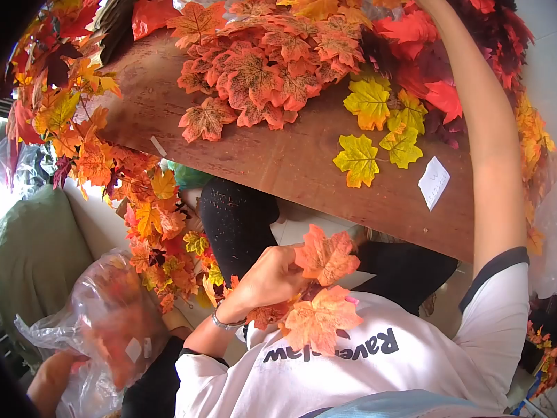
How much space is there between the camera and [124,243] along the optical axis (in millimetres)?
824

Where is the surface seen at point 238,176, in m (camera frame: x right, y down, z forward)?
(-0.067, -0.055, 0.353)

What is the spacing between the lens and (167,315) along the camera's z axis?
0.813m

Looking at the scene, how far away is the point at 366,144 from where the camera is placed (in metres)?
0.351

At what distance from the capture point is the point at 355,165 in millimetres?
350

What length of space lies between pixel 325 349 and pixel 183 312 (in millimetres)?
888

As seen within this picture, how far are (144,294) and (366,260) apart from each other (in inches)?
37.40

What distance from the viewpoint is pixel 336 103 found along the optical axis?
1.138 feet

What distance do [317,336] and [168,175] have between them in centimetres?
50.5

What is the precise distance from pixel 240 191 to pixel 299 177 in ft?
0.336

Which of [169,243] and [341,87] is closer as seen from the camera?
[341,87]

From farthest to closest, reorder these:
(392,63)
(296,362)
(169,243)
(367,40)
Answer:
(169,243) → (392,63) → (367,40) → (296,362)

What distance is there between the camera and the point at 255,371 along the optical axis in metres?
0.207

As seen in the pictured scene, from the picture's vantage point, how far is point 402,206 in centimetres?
36.0

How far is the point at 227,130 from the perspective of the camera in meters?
0.349

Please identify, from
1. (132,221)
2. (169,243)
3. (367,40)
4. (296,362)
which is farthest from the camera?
(169,243)

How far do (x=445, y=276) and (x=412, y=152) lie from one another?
34.9 centimetres

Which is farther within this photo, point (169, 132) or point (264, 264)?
point (169, 132)

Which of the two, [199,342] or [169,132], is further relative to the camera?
[169,132]

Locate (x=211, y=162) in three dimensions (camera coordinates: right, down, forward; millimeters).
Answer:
(-116, -80, 352)

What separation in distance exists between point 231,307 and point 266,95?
0.990ft

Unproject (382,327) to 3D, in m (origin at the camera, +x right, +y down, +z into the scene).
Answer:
(0.121, 0.144, 0.208)

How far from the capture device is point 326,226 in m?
0.818
